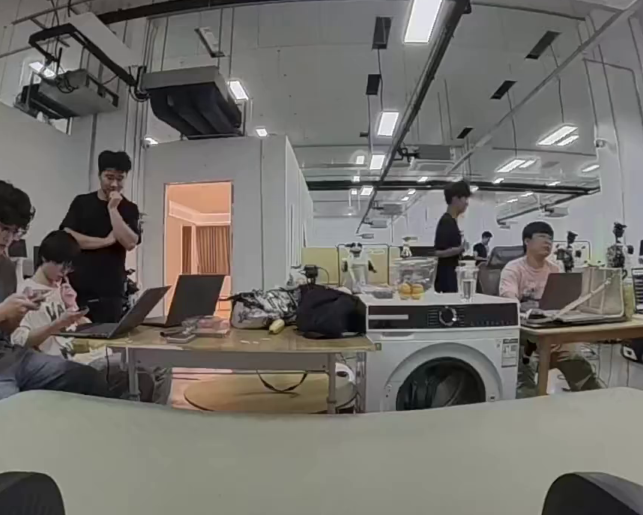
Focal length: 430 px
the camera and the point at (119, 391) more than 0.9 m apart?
Yes.

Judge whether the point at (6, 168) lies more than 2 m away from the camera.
Yes.

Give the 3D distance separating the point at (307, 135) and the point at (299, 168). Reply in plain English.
The segment joining the point at (307, 135) and the point at (299, 168) has a length of 1.47 m.

